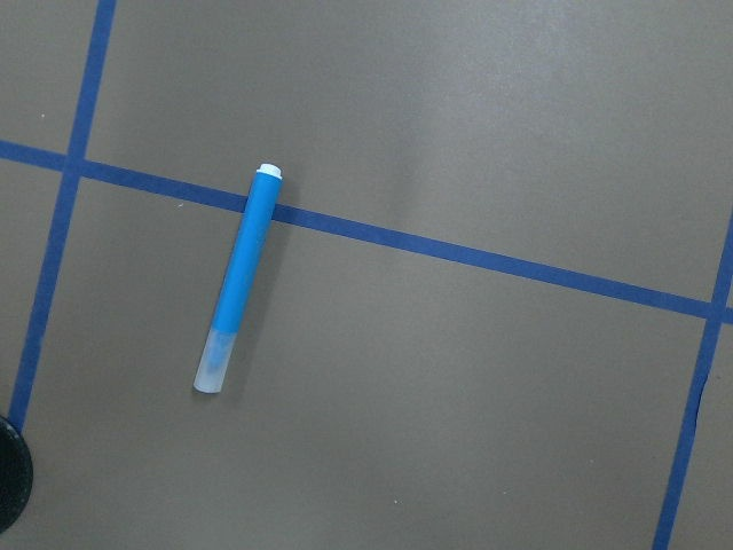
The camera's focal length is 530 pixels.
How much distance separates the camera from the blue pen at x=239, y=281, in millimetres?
Maybe 298 millimeters.

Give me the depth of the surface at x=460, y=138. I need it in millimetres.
Estimated at 314 millimeters.

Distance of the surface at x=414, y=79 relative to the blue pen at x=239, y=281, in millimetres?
My estimate is 156 millimeters.

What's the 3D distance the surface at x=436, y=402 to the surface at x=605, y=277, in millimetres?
Somewhere around 127 millimeters.

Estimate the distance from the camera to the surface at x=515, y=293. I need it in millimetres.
It's about 318 millimeters away.

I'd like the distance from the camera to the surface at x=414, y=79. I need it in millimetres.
The surface at x=414, y=79 sits about 313 millimeters away.

